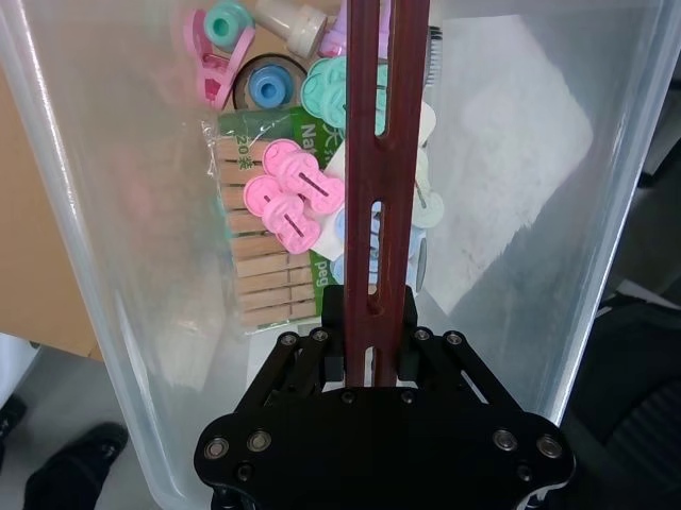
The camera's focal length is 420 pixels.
Q1. What is the range offset of the point at (101, 480) behind the point at (249, 434)?
A1. 93.3cm

Q2. what depth is the point at (543, 457) at
A2. 10.5cm

Q3. How far from the camera would you say the point at (35, 177) is?
A3. 34.5cm

Q4. What's the depth of the point at (109, 453) in this frame?
A4. 107.3cm

